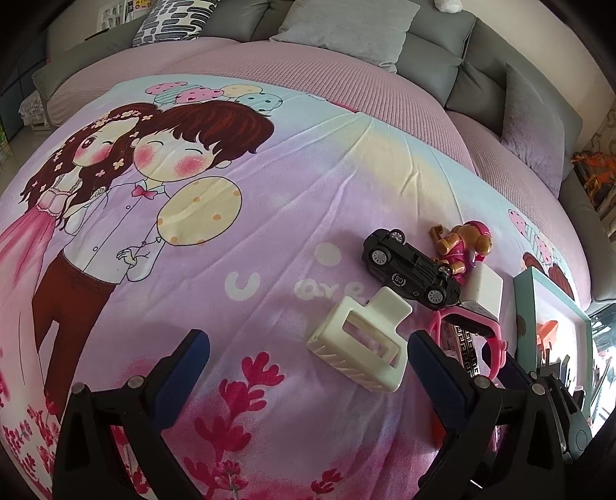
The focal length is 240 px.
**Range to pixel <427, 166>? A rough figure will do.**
25 cm

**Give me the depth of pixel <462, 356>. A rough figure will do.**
14 cm

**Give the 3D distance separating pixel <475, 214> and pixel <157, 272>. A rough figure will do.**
32 cm

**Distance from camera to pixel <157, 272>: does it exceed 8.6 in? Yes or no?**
No

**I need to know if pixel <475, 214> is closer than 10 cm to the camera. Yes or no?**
No

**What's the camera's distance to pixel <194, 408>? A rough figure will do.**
10 cm

